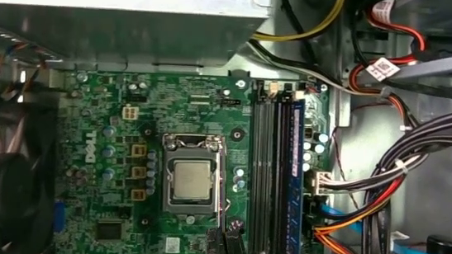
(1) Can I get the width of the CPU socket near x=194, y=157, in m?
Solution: 0.047 meters.
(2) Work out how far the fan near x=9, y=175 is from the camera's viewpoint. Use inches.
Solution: 6.5 inches.
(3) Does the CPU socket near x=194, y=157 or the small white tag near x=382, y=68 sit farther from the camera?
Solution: The CPU socket.
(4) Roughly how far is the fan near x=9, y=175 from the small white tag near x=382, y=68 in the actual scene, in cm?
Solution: 22.9 centimeters.
